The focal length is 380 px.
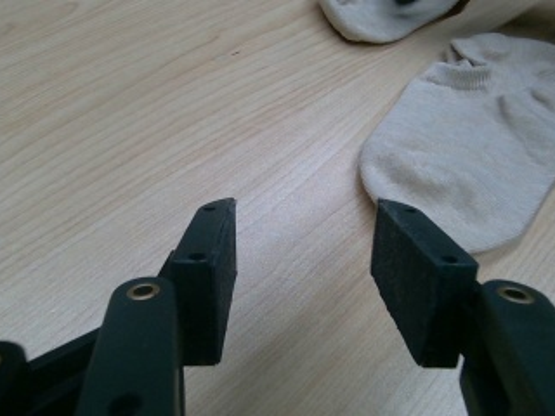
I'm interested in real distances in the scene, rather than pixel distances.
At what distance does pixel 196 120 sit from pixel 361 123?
0.283 feet

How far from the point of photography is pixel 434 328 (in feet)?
0.244

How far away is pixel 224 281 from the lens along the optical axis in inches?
3.33

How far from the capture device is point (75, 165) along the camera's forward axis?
0.571 feet

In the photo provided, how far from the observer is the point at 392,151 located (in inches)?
7.11

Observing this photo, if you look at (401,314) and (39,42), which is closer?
(401,314)

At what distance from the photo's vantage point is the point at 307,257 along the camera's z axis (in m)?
0.154

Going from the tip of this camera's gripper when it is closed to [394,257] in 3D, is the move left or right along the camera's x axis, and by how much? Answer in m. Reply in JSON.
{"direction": "right", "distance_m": 0.021}

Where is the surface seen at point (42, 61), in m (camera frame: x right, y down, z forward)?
(-0.137, -0.086, 0.215)

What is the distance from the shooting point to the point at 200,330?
7.6 cm

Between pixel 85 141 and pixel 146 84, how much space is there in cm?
4.9

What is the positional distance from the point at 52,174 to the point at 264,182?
0.098 metres

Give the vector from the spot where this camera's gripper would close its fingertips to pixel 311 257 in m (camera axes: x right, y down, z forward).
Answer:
(0.007, 0.013, 0.041)

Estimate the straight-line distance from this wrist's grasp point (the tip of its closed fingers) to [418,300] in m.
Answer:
0.043

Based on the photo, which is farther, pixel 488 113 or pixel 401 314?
pixel 488 113

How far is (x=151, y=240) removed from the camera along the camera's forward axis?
6.09 inches

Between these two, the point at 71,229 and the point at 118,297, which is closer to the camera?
the point at 118,297

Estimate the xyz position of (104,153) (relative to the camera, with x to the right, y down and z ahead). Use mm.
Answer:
(-83, -26, 179)

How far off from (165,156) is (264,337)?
0.097 m

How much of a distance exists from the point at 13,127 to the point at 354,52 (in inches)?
7.69

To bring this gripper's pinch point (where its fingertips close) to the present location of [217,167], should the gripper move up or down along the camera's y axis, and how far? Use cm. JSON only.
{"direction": "up", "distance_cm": 2.7}

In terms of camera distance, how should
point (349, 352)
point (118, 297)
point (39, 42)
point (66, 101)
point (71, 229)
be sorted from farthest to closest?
point (39, 42)
point (66, 101)
point (71, 229)
point (349, 352)
point (118, 297)

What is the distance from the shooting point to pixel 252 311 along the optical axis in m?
0.141

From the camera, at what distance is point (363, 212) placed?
0.552ft

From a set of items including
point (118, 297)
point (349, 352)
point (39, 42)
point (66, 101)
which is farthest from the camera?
point (39, 42)

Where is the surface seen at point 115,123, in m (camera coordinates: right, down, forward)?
(-0.083, -0.043, 0.190)

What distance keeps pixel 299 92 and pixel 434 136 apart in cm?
7.5
